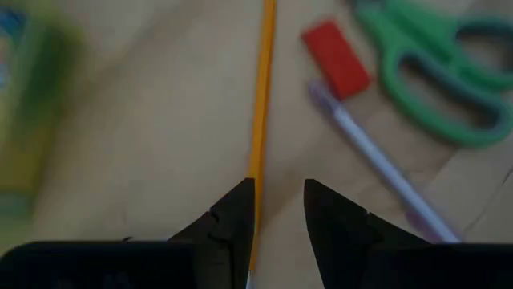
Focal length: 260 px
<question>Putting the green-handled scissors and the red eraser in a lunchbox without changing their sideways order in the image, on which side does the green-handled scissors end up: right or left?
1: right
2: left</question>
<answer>1</answer>
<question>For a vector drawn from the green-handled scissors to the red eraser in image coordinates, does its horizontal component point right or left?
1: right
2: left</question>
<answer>2</answer>
